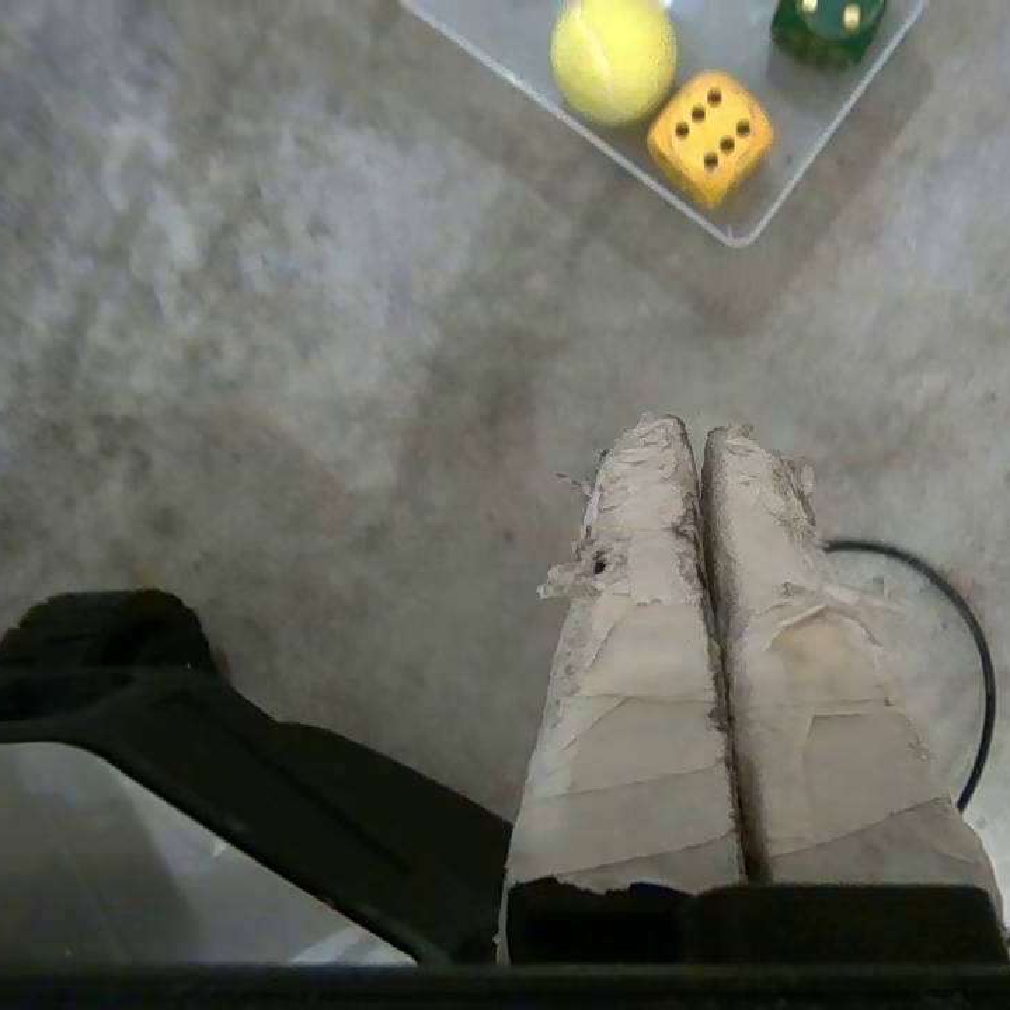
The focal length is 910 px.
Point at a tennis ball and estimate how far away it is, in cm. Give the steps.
Location: (617, 93)
Edges: (553, 63), (675, 63)
Size in pixels = 675 - 553 = 122 px
Real size: about 6.1 cm
Distance from the camera = focal length * real size / size in pixels = 910 * 6.1 / 122 = 45.5 cm
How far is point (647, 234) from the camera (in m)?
0.511
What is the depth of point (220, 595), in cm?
56.4
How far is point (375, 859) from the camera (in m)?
0.372
